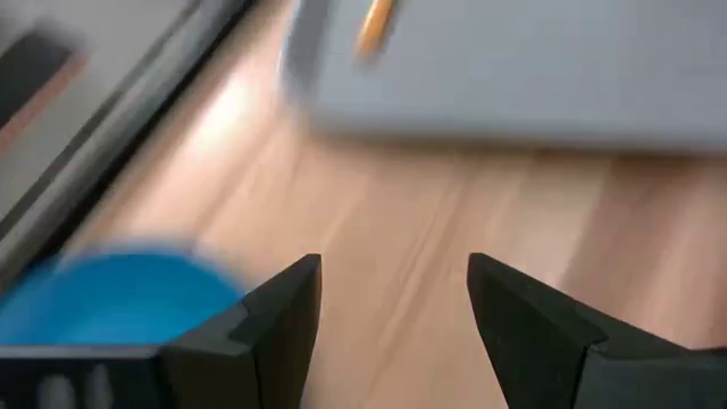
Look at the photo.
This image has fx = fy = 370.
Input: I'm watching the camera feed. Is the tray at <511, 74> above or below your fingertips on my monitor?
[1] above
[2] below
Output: 1
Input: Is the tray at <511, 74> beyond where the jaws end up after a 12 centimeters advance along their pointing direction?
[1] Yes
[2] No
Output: 1
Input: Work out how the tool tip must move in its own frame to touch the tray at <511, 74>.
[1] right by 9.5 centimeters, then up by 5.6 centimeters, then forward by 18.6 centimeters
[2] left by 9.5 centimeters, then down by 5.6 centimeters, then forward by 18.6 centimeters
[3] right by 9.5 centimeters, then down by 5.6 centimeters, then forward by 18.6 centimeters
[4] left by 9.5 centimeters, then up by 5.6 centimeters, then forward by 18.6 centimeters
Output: 1
